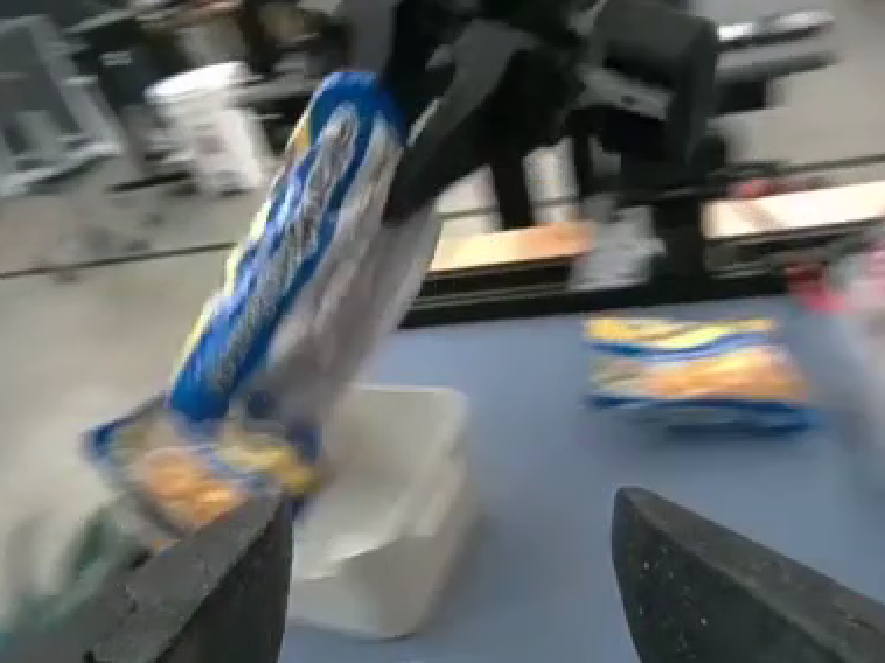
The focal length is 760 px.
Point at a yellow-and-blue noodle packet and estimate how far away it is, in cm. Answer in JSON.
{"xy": [692, 372], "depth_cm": 47.8}
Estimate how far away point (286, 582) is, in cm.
10.1
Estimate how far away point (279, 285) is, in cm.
26.1
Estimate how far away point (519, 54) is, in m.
0.254
